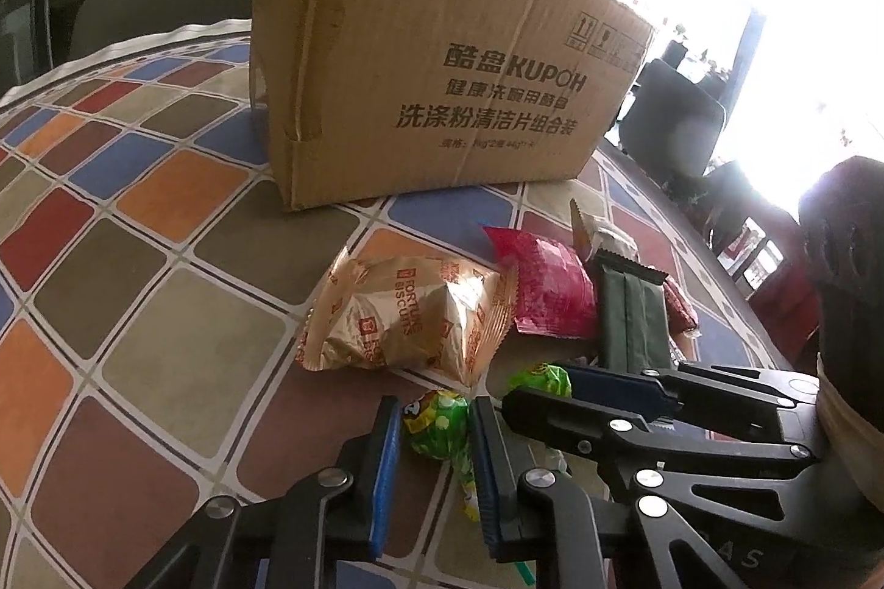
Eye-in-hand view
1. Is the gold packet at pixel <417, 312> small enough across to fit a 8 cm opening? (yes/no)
yes
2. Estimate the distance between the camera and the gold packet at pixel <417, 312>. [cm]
about 12.7 cm
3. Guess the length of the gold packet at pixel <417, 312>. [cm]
about 7.6 cm
